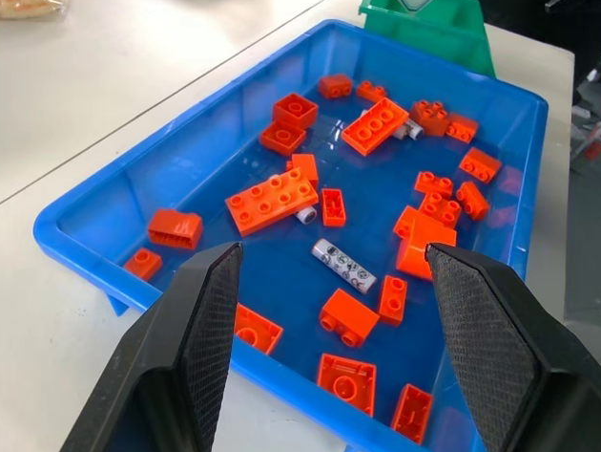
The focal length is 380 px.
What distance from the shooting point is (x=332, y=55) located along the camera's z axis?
402 mm

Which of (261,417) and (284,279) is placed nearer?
(261,417)

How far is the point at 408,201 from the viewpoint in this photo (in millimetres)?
305

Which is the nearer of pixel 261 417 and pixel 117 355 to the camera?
pixel 117 355

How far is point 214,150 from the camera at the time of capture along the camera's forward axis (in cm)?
28.5

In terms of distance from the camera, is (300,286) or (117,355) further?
(300,286)

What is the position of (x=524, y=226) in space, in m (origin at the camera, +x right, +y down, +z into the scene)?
(0.137, 0.000, 0.229)

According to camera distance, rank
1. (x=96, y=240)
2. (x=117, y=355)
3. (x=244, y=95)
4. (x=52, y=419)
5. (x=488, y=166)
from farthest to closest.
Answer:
(x=488, y=166) > (x=244, y=95) > (x=96, y=240) > (x=52, y=419) > (x=117, y=355)

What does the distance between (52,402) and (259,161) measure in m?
0.209

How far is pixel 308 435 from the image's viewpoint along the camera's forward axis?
0.617 feet

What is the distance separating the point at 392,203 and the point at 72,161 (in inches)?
9.87

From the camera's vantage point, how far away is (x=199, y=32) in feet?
1.490

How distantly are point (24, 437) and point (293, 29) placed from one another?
507 mm

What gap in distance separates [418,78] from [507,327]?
366mm

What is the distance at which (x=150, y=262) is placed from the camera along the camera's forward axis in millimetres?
227

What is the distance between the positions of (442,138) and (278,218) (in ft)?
0.677

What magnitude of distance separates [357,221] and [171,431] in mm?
233

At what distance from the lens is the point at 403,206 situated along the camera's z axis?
300 mm

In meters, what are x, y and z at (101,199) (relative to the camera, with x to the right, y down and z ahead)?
(-0.110, -0.015, 0.206)

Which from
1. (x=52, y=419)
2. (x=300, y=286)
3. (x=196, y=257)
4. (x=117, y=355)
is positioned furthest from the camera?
(x=300, y=286)

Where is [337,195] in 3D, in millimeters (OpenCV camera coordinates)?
(28, -23, 286)

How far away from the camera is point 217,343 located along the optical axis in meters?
0.077

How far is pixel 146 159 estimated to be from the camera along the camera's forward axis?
8.84 inches
